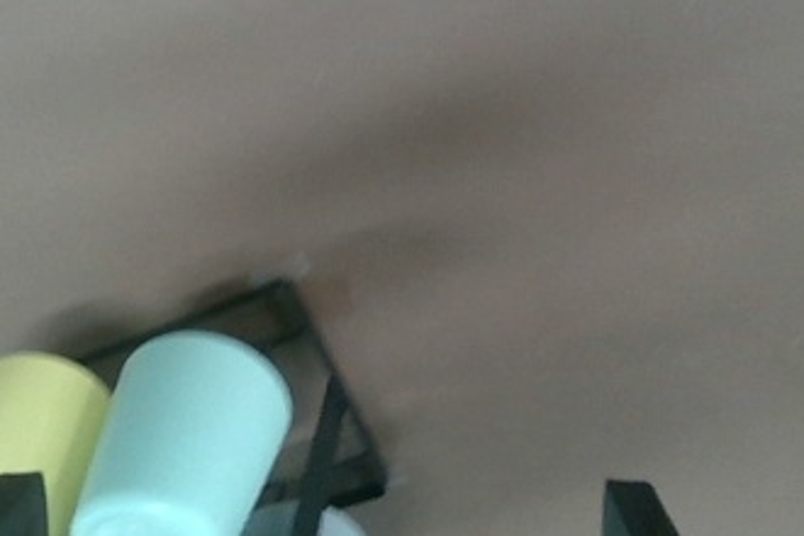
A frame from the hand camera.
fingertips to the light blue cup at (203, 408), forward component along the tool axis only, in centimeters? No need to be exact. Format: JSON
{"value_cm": 19}

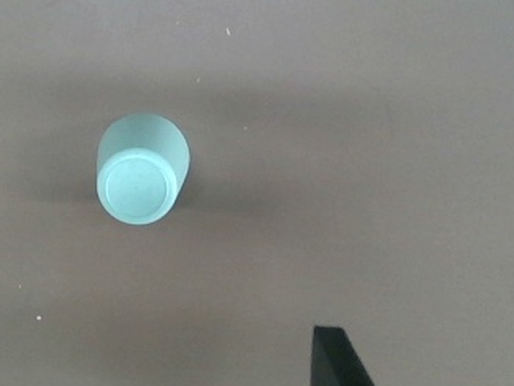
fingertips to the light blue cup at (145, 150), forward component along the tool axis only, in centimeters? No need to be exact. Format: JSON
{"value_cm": 27}

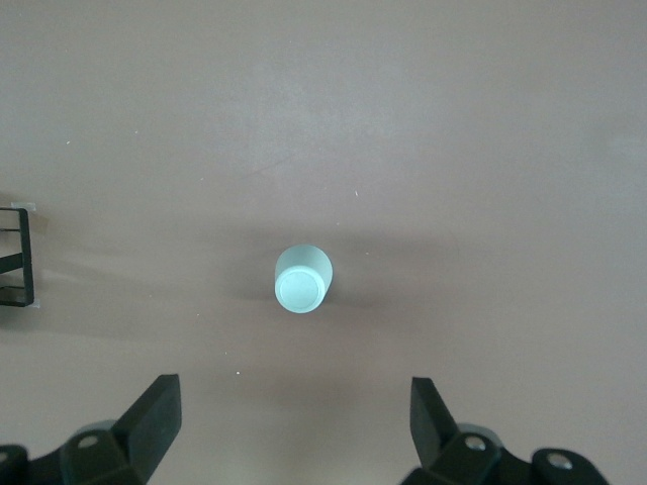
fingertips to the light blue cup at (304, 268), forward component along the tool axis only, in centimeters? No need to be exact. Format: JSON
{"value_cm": 28}

